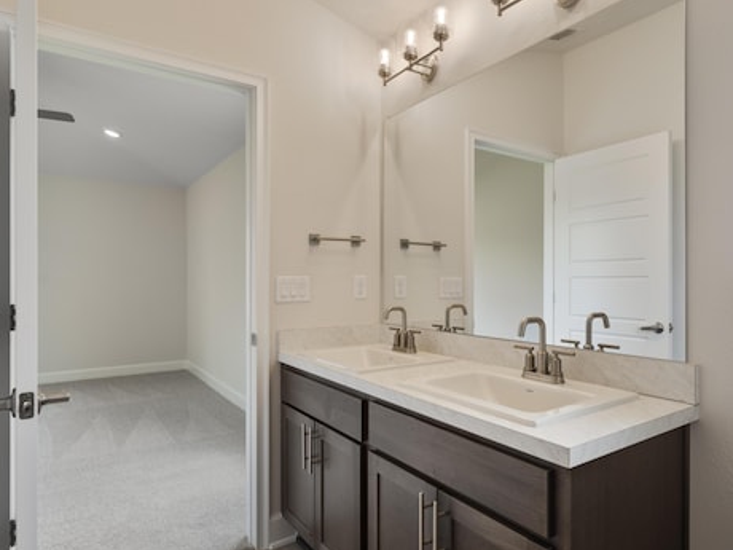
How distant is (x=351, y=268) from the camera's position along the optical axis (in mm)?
2496

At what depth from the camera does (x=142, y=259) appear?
6.05m

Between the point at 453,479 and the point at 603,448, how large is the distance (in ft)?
1.35

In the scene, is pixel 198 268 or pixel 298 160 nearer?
pixel 298 160

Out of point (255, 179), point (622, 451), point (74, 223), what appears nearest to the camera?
point (622, 451)

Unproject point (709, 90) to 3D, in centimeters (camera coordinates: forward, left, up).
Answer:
(120, -92, 50)

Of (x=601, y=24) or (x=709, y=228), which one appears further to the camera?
(x=601, y=24)

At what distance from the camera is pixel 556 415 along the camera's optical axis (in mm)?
1110

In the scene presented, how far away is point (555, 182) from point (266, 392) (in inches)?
60.9

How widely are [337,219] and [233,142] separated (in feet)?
7.88

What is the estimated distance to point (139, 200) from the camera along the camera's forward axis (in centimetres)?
601

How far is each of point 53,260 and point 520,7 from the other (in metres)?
5.60

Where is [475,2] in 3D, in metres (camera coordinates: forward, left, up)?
(2.02, -0.47, 1.16)

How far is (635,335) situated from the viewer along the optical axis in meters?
1.38

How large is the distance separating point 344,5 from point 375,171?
80 cm

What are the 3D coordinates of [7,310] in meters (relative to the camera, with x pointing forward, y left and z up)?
(1.34, 0.91, -0.09)

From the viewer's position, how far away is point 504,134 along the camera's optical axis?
1875 millimetres

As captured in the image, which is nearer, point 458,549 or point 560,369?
point 458,549

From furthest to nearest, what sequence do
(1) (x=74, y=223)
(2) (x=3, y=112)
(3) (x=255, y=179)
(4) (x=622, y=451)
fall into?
(1) (x=74, y=223) → (3) (x=255, y=179) → (2) (x=3, y=112) → (4) (x=622, y=451)

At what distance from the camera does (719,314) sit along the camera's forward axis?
3.83 ft

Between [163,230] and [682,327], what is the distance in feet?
19.6

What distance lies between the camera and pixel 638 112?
1.39m

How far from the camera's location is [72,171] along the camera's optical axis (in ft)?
18.3
